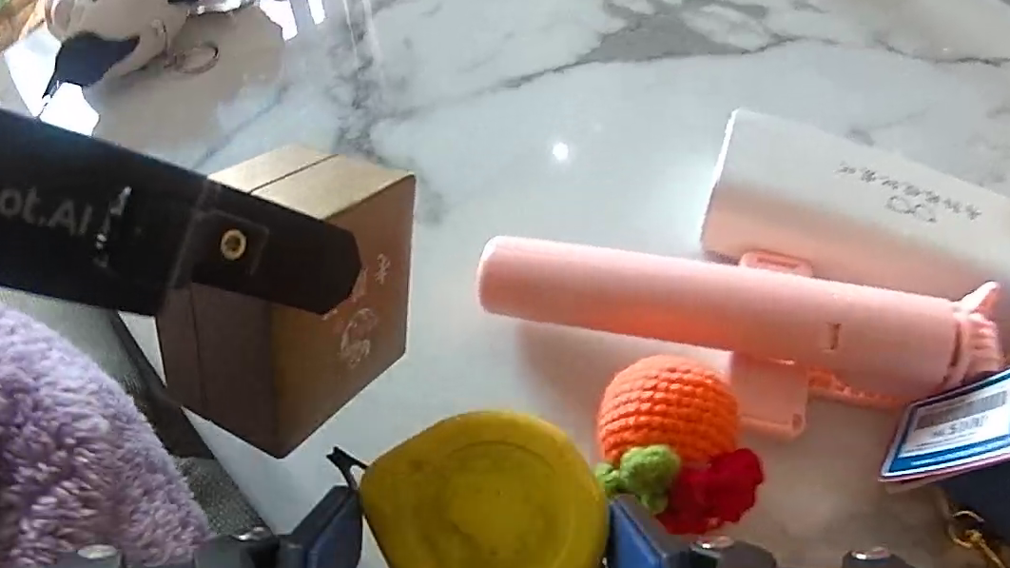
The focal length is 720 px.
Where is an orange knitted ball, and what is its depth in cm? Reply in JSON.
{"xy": [665, 400], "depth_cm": 19.0}
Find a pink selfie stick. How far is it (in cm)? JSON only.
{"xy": [796, 335], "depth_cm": 20.5}
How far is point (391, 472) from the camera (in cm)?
13.0
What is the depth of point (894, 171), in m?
0.247
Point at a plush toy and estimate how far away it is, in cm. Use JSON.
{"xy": [115, 12], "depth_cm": 34.2}
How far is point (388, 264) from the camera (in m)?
0.166
